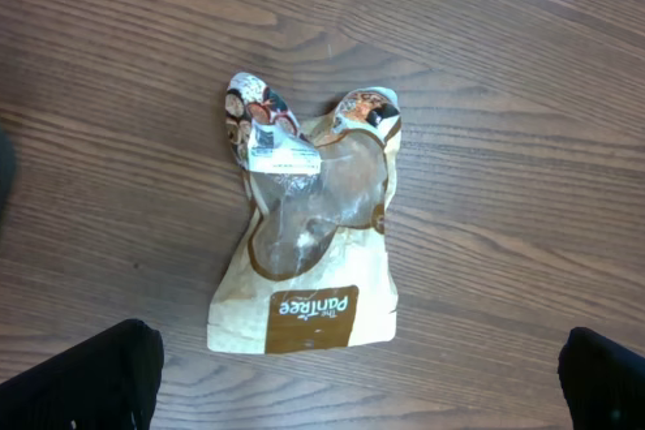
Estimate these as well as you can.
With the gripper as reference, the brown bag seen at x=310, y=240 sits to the left.
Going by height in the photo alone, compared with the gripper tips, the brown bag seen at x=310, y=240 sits higher.
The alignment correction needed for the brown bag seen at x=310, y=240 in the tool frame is 0.034 meters left and 0.093 meters down.
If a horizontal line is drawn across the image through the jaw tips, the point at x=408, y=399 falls below it.
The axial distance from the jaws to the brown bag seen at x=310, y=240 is 0.195 meters.
